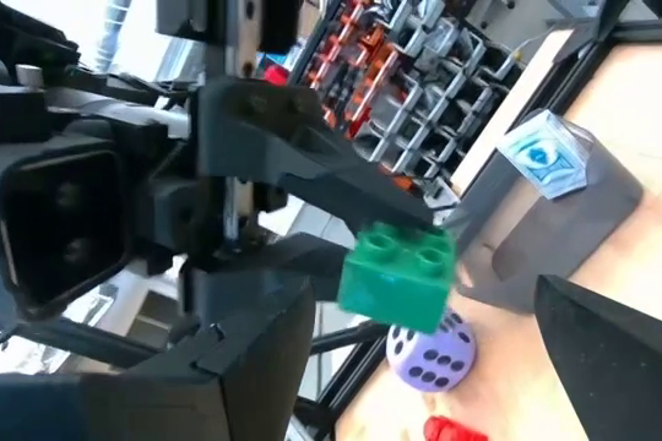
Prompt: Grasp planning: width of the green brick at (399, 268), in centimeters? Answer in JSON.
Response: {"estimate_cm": 3.1}

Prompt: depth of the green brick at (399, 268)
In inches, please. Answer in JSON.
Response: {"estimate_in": 4.7}

